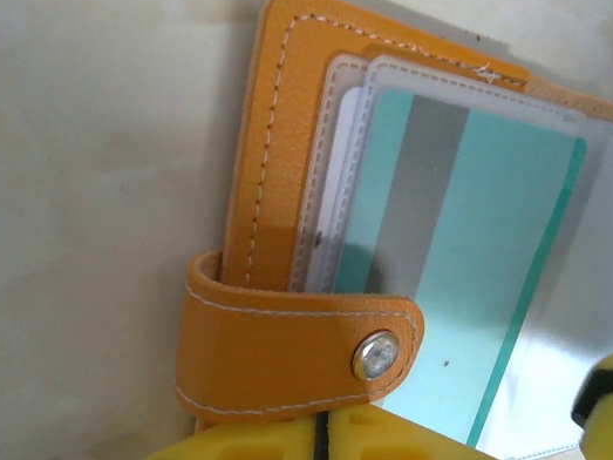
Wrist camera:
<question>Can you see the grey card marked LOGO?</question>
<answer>no</answer>
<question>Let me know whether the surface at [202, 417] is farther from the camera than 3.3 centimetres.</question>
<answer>yes</answer>
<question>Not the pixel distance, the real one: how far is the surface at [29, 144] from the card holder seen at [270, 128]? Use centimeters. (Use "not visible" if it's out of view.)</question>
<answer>3.3 centimetres</answer>
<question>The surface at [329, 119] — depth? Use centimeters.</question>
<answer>7.5 centimetres</answer>
